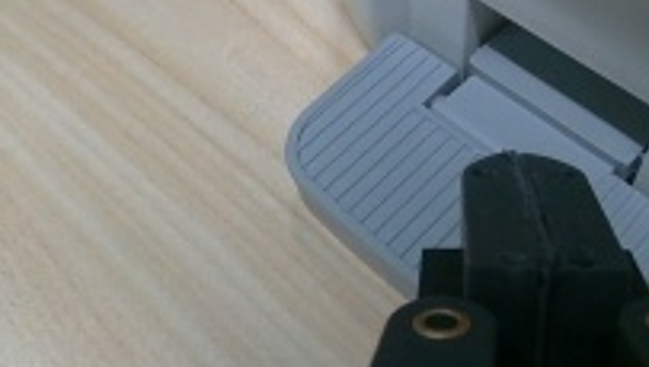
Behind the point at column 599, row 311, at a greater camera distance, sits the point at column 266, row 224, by sixty-three millimetres.
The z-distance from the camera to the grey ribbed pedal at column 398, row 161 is one hundred twenty-three millimetres.
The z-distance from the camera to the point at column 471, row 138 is one hundred twenty-four millimetres.
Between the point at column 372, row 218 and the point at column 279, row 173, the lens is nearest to the point at column 372, row 218.
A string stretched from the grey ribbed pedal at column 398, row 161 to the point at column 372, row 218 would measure twelve millimetres.
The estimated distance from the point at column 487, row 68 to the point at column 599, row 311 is sixty-nine millimetres.
